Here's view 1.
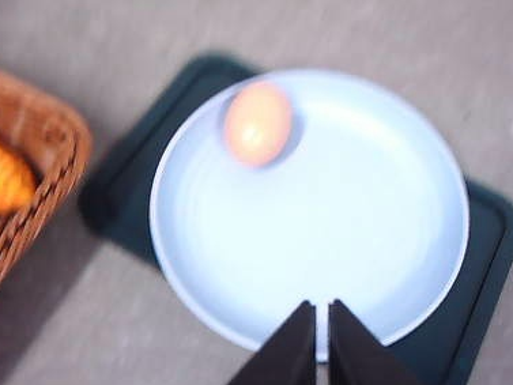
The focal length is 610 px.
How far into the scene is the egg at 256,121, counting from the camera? Approx. 395 millimetres
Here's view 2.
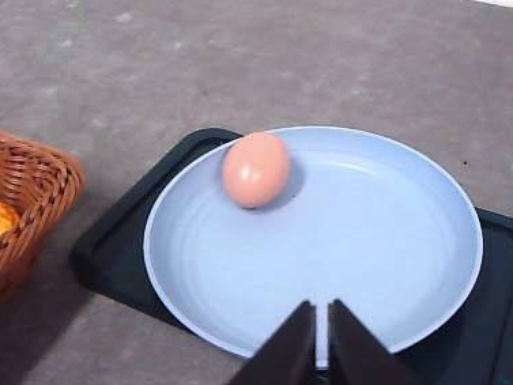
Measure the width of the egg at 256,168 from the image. Approx. 51 millimetres
